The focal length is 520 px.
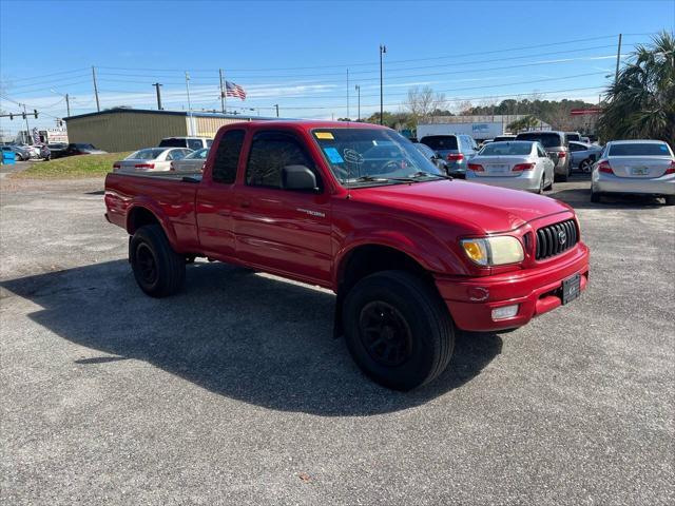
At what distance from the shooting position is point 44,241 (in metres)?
9.52

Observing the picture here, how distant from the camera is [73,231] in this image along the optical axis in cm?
1061

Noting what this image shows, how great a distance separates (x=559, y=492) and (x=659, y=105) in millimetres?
22257

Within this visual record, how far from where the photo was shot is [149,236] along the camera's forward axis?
5750 millimetres

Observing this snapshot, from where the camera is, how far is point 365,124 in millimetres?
5074

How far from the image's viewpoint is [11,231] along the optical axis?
10656 mm

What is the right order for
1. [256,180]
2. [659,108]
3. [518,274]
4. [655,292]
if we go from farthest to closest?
1. [659,108]
2. [655,292]
3. [256,180]
4. [518,274]

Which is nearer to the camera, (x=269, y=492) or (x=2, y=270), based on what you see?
(x=269, y=492)

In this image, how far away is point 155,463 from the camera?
2936 millimetres

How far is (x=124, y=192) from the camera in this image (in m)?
6.26

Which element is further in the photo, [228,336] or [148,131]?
[148,131]

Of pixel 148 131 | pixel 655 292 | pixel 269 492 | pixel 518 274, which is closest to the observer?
pixel 269 492

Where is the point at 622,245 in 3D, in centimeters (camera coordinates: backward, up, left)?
(-830, 13, -458)

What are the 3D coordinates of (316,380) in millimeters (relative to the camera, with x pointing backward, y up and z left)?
(-3893, -956, 155)

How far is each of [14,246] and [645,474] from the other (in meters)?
9.84

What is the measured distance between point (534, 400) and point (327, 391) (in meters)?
1.44

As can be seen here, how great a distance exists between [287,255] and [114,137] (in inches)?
2130

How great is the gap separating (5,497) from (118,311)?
301 cm

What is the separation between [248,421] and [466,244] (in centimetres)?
181

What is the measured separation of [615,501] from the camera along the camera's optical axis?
8.46 ft

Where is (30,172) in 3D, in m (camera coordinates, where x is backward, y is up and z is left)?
(-28.66, 4.47, 17.03)

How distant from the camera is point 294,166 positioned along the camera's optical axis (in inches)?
160

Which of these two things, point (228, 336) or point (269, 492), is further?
point (228, 336)
